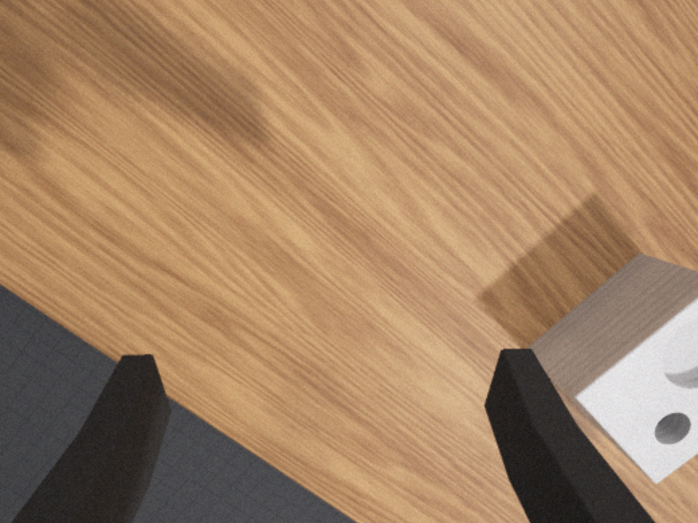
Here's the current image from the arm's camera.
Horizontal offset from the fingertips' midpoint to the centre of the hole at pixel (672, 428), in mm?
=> 162 mm
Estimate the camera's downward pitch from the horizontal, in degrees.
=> 75°
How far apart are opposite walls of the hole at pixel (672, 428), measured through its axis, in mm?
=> 16 mm
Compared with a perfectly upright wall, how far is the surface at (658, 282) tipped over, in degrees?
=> 0°
